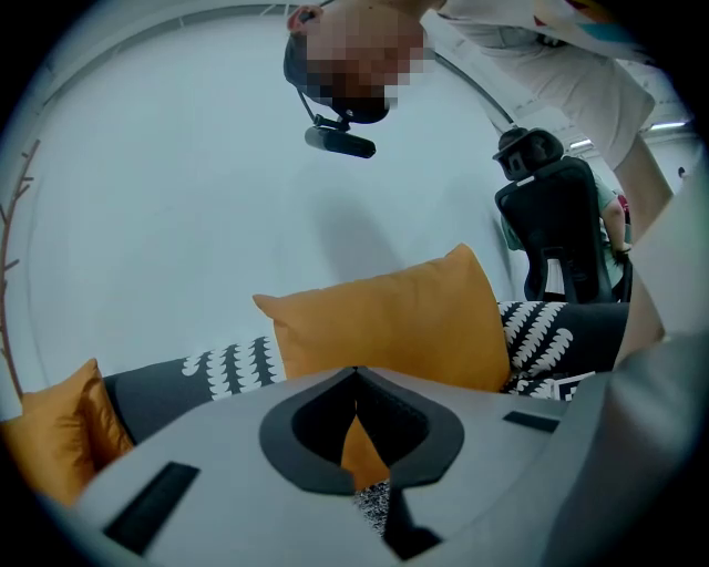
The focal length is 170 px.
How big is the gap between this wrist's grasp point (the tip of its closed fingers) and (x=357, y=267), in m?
0.363

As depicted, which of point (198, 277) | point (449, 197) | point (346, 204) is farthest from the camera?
point (449, 197)

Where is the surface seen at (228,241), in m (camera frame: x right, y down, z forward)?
(-0.314, -0.108, 0.357)

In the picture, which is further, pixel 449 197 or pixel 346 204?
pixel 449 197

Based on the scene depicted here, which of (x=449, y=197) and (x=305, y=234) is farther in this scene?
(x=449, y=197)

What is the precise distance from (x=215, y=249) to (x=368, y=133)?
633mm

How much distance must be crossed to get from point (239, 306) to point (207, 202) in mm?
292

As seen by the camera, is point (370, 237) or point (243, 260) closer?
point (243, 260)

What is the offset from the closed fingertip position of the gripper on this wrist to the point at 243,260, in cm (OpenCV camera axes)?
(-28.4, -11.4, 26.2)

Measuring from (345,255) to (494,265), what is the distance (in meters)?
0.640

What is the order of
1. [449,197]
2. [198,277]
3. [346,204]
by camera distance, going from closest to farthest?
[198,277]
[346,204]
[449,197]

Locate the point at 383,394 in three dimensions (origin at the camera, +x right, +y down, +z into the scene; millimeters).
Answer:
(16, 60, 80)

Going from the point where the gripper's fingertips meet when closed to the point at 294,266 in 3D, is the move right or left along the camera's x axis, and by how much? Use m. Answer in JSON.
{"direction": "left", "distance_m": 0.159}

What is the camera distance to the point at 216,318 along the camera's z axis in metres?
0.346

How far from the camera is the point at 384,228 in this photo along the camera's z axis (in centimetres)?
49.0

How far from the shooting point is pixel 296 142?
0.407m

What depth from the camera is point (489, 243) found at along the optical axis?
24.08 inches

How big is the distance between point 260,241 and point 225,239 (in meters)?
0.093

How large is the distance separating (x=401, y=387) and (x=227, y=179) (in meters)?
0.567

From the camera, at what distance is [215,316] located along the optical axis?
0.345 m

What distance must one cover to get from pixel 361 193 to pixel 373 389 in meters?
0.515

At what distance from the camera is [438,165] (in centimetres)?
59.8

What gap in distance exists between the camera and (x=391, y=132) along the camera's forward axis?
52.7cm

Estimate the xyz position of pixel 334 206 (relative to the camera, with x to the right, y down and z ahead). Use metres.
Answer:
(-0.055, -0.222, 0.446)

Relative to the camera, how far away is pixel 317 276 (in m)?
0.425

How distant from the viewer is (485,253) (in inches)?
23.51

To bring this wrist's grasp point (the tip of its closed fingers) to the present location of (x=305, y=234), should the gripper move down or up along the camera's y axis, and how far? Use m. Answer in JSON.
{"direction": "up", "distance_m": 0.187}
